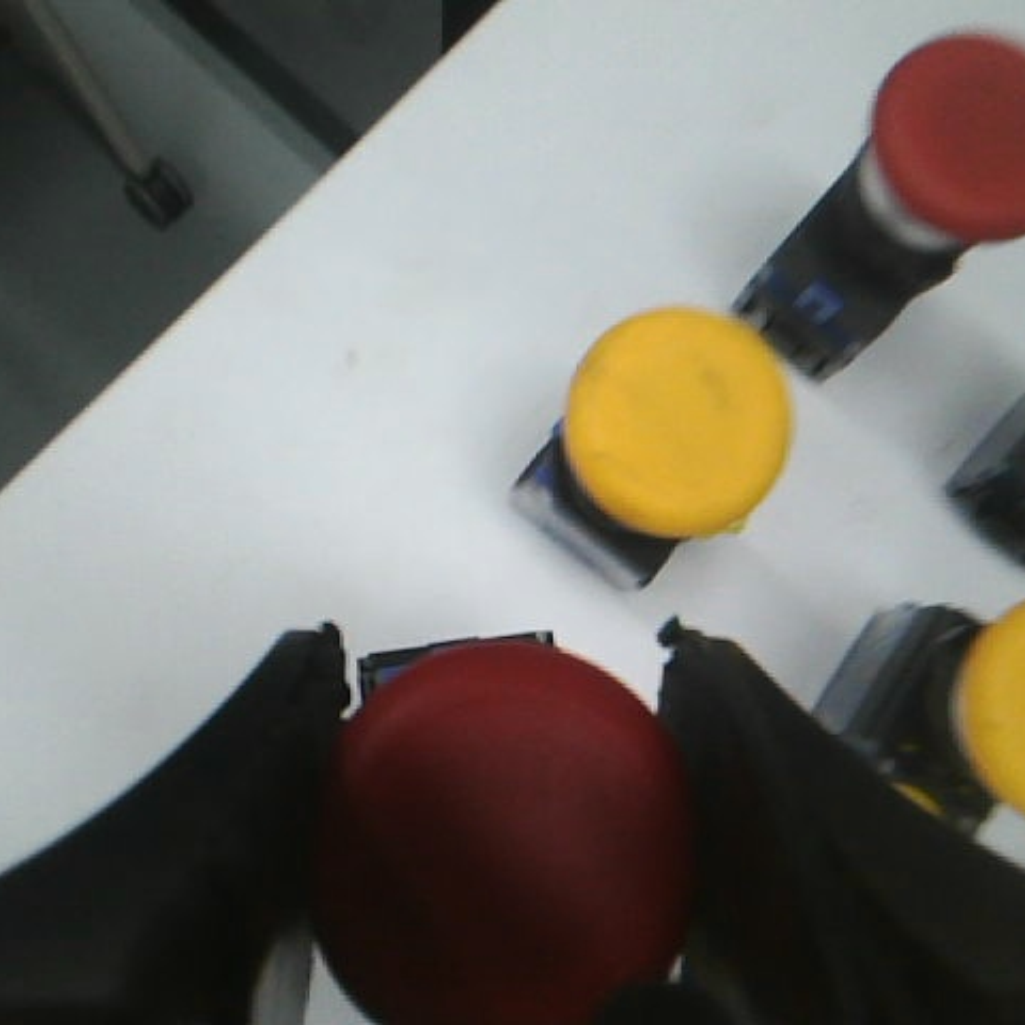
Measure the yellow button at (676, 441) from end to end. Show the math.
True size ≈ 3.8 cm
Endpoints: (676, 308), (676, 537)
Size in the image = 537 - 308 = 229 px
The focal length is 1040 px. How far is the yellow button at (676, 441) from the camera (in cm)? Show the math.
Depth = focal length * true size / size in the image = 1040 * 3.8 / 229 = 17.3 cm
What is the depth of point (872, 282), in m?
0.215
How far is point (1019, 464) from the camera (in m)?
0.220
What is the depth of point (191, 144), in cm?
104.3
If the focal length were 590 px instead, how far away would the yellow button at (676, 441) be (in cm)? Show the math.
Depth = focal length * true size / size in the image = 590 * 3.8 / 229 = 9.8 cm
